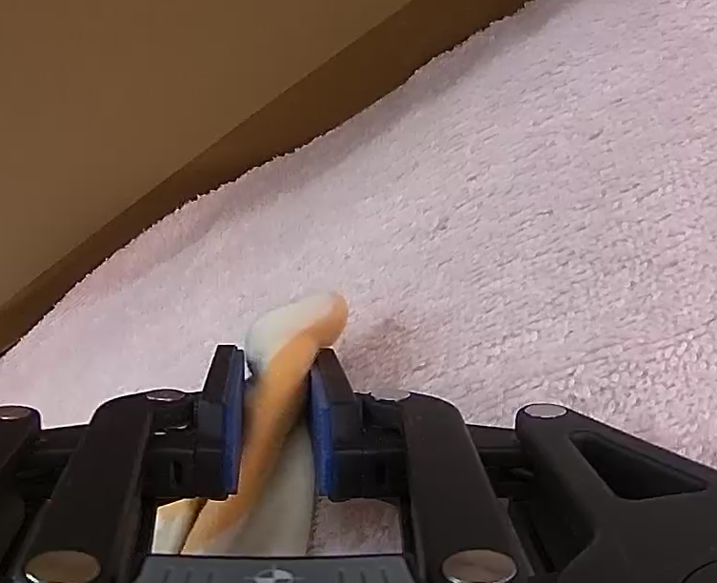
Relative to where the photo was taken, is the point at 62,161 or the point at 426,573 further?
the point at 62,161

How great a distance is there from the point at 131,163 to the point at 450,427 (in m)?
0.27

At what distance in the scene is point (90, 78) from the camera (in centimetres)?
27.7

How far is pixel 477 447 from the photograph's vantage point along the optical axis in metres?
0.09

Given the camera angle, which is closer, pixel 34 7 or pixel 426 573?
pixel 426 573

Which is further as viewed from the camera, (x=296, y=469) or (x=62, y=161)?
(x=62, y=161)

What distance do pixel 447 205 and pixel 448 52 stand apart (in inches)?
3.08

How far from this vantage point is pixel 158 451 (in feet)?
0.31

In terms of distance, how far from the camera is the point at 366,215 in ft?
0.67

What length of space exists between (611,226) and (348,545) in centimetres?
7.7

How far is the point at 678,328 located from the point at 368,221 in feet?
0.35

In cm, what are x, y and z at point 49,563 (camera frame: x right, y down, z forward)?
(-2.8, 2.6, 5.9)

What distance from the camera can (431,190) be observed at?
0.18m

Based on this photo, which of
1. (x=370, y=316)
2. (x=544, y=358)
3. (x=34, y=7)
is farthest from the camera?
(x=34, y=7)

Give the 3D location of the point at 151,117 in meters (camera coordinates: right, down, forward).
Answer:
(-0.090, -0.075, 0.294)

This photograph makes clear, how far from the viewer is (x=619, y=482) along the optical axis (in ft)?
0.27

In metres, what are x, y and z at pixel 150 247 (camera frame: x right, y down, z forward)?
(-0.094, -0.019, 0.313)

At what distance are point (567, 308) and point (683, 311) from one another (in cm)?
2.5

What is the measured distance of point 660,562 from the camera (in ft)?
0.20

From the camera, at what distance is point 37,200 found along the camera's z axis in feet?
1.13

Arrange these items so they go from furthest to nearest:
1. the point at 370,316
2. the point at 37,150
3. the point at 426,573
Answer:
the point at 37,150, the point at 370,316, the point at 426,573

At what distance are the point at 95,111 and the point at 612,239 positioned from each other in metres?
0.24

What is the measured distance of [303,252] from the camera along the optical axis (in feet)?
0.71
